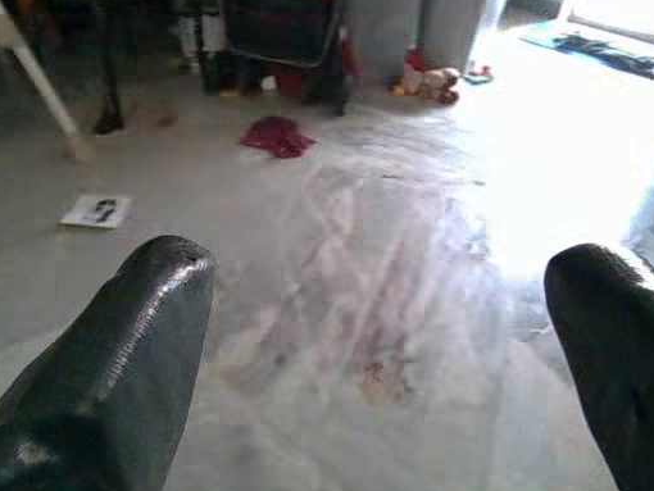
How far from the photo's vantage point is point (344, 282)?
123.7 cm

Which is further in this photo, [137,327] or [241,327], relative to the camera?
[241,327]

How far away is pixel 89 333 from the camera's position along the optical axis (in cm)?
6.8

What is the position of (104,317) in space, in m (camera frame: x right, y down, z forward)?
(-0.030, 0.010, 0.071)

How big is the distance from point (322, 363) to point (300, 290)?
0.672 feet

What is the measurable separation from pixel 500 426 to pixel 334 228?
0.63 m

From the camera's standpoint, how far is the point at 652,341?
68 mm

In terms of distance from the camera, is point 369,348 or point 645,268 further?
point 369,348

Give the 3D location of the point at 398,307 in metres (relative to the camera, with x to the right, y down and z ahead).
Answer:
(0.164, 0.141, 1.195)

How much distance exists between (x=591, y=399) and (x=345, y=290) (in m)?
1.14

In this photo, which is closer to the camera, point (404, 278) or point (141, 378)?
point (141, 378)

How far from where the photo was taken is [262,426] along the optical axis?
0.95 meters

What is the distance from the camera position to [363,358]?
1080 millimetres

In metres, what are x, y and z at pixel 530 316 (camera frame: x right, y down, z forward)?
(0.475, 0.165, 1.202)

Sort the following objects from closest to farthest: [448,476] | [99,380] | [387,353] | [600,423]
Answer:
[99,380]
[600,423]
[448,476]
[387,353]

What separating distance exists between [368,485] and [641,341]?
0.91 metres

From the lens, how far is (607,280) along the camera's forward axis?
0.253 ft

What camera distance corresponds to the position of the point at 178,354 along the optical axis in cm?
8.1

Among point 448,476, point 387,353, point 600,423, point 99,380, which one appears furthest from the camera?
point 387,353

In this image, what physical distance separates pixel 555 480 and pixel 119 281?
1.03 m

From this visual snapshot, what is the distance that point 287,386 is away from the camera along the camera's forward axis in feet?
3.33

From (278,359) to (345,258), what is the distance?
343 mm

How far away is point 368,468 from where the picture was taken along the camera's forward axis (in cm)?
91.0
